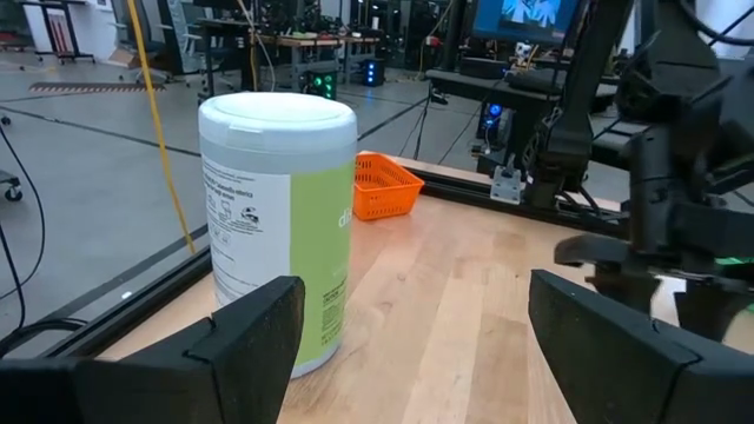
Looking through the camera, the pale-green canister is about 0.247 m away.
With respect to the gripper tips, the lateral displacement of the pale-green canister is 0.077 m left.
